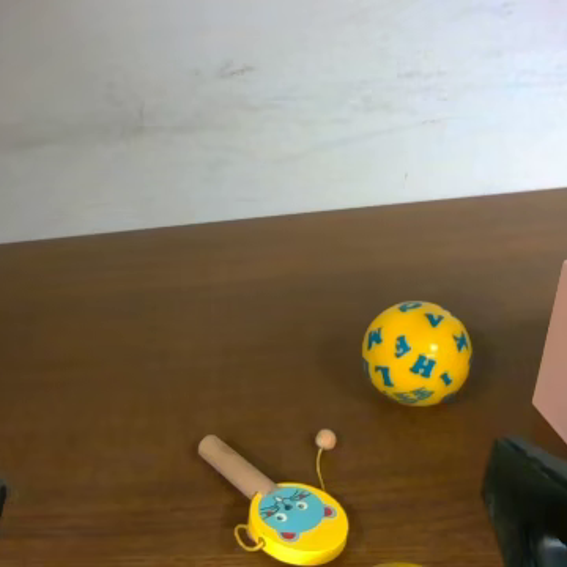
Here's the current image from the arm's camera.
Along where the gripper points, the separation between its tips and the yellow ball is 0.19 meters.
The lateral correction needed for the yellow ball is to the right.
